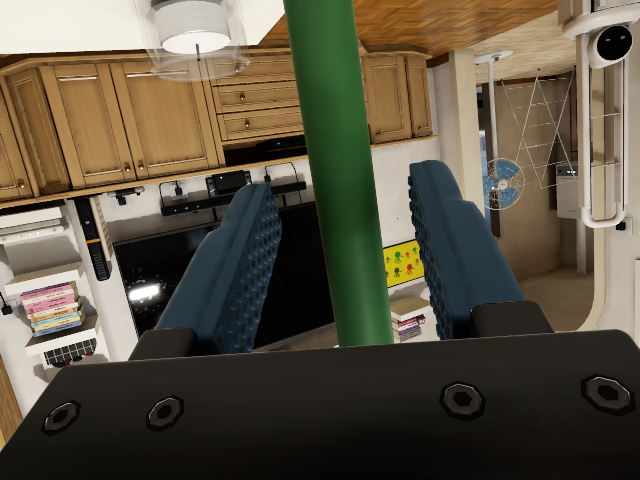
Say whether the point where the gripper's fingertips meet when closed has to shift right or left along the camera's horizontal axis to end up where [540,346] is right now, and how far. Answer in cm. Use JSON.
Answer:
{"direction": "right", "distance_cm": 2.0}

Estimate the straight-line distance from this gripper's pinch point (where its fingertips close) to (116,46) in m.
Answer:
0.236

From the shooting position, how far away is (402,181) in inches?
112.49

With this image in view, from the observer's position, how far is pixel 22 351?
2013mm

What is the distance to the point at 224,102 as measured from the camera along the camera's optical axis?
5.798ft

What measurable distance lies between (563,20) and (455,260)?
200.7 centimetres

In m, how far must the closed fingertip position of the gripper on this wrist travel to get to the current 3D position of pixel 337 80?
0.033

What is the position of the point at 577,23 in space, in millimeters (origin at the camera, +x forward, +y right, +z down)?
(1500, 974, -819)

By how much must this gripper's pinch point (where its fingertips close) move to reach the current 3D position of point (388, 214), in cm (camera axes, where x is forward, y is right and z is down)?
(272.2, 48.4, -17.0)

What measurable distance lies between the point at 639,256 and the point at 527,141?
3.639 meters

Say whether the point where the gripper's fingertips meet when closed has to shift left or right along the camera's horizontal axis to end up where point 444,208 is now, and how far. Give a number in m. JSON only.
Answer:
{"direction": "right", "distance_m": 0.021}

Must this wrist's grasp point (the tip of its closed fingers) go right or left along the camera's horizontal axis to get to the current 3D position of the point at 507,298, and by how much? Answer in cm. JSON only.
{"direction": "right", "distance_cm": 2.4}

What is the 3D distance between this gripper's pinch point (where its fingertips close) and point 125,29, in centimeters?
20.8

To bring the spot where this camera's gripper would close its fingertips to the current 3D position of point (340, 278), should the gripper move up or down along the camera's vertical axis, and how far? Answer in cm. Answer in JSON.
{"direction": "down", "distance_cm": 2.4}

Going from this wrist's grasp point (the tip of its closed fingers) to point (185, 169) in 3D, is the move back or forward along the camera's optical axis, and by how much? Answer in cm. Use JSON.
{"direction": "forward", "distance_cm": 160.3}

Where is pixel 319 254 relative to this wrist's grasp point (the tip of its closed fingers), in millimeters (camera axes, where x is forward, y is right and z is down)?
(2362, -10, 103)

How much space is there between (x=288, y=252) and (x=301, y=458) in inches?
92.92

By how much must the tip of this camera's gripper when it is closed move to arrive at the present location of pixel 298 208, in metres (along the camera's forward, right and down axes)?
(2.265, -0.136, -0.177)

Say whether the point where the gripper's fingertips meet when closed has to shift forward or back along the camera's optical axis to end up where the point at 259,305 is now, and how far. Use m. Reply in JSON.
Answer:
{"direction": "back", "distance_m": 0.023}

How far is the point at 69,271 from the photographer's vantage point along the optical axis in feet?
5.978
